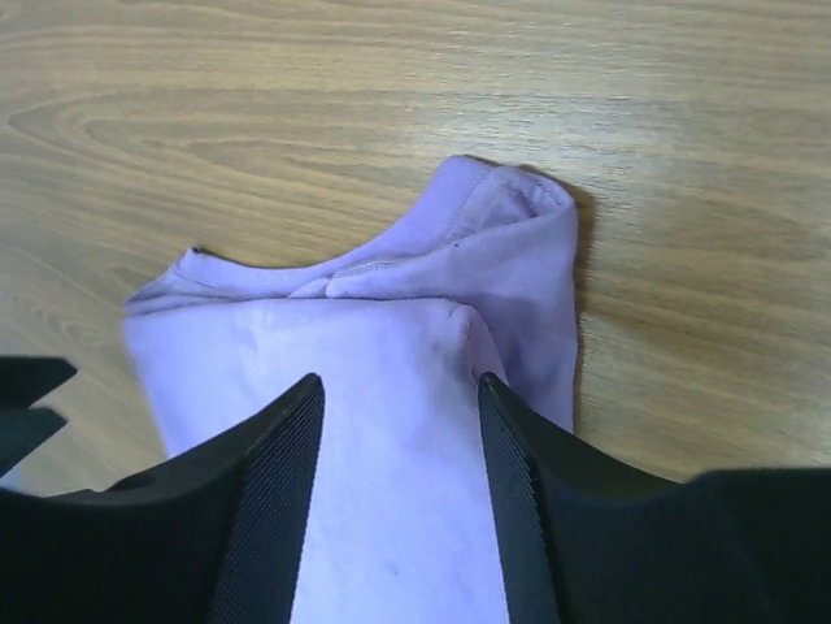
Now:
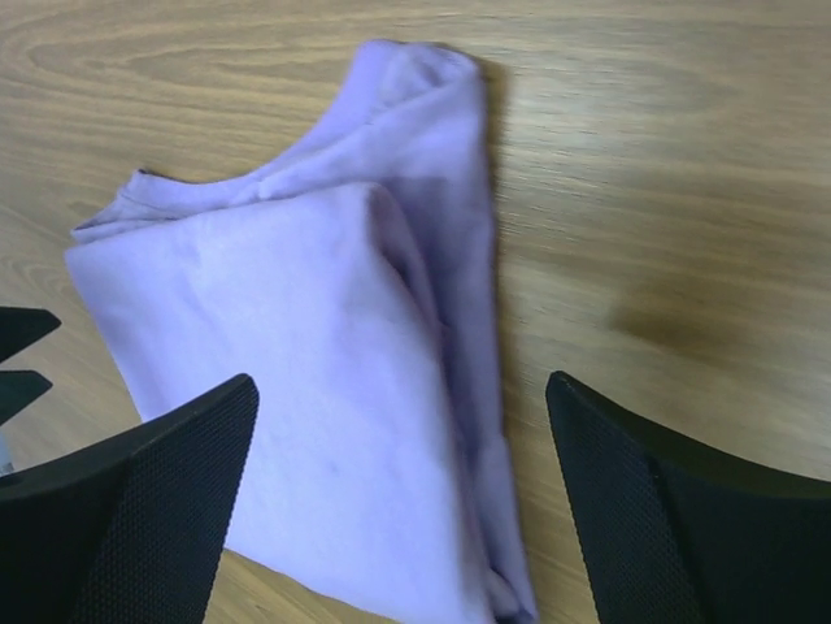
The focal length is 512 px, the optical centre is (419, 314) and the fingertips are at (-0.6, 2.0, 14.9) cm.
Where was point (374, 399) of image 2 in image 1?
[442, 508]
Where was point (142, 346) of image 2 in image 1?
[189, 420]
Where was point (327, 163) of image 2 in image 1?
[407, 275]
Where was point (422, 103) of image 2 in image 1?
[514, 231]
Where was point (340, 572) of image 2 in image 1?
out of view
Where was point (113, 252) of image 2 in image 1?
[168, 327]
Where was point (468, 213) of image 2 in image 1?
[554, 336]
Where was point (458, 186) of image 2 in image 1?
[546, 309]
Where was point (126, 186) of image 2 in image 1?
[178, 263]
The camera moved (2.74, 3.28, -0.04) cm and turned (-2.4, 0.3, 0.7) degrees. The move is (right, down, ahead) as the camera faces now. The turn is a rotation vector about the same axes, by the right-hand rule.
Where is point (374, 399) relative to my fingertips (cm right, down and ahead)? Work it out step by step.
In image 1: (442, 508)
Lens distortion: small
With the camera's turn undone = (442, 508) rotated by (2.4, -0.3, -0.7) degrees = (441, 484)
Parallax in y = 484 - 399 = 85 px
Pixels from centre = 484 - 314 = 170 px
Depth = (focal length · move down - pixels from centre · move ahead) / parallax = (512 · 3.28 - 170 · (-0.04)) / 85 = (1679.36 - (-6.8)) / 85 = 1686.16 / 85 = 19.8 cm
Right of the camera = (x - centre x) · depth / focal length = (374 - 419) · 19.8 / 512 = -1.7 cm
Down from the camera = (y - centre y) · depth / focal length = (399 - 314) · 19.8 / 512 = 3.3 cm
Offset = (right, down, depth) - fingertips = (-1.7, 3.3, 19.8) - (-0.6, 2.0, 14.9) = (-1.1, 1.3, 4.9) cm
Between the fingers? no
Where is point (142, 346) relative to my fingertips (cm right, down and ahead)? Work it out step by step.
In image 1: (189, 420)
Lens distortion: small
With the camera's turn undone = (189, 420) rotated by (2.4, -0.3, -0.7) degrees = (189, 401)
Parallax in y = 401 - 346 = 55 px
Pixels from centre = 401 - 314 = 87 px
Depth = (focal length · move down - pixels from centre · move ahead) / parallax = (512 · 3.28 - 87 · (-0.04)) / 55 = (1679.36 - (-3.48)) / 55 = 1682.84 / 55 = 30.6 cm
Right of the camera ≈ -16.8 cm
Down from the camera ≈ 1.9 cm
Offset = (right, down, depth) - fingertips = (-16.8, 1.9, 30.6) - (-0.6, 2.0, 14.9) = (-16.2, -0.1, 15.7) cm
Between the fingers? no
